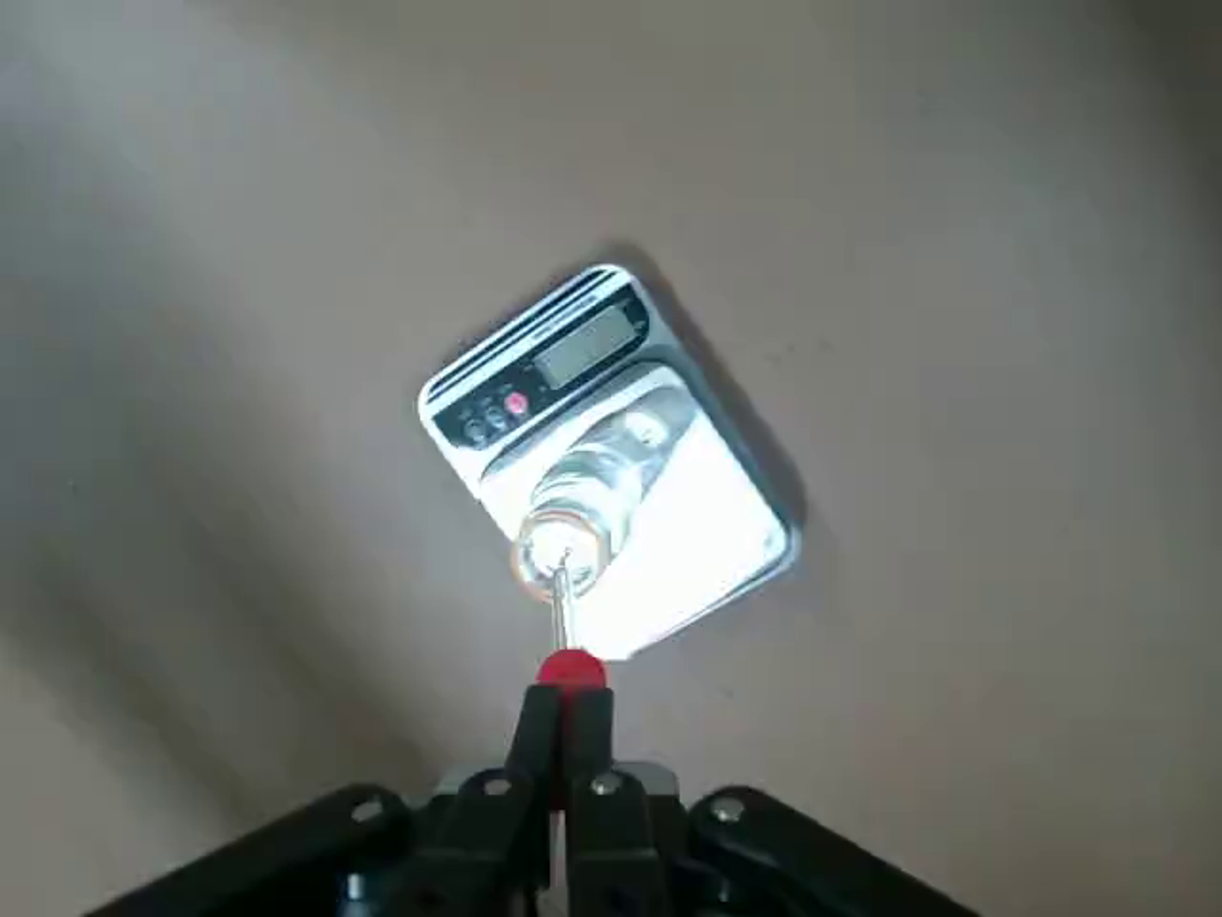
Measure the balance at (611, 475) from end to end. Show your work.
True size ≈ 20.5 cm
Edges: (514, 317), (698, 617)
Size in pixels = sqrt((698 - 514)^2 + (617 - 317)^2) = 352 px
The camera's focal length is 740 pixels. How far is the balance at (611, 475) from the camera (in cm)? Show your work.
Depth = focal length * true size / size in pixels = 740 * 20.5 / 352 = 43.1 cm
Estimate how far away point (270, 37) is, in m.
0.403
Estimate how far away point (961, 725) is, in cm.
46.8
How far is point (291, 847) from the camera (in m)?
0.094
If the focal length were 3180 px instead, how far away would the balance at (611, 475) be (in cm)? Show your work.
Depth = focal length * true size / size in pixels = 3180 * 20.5 / 352 = 185.2 cm
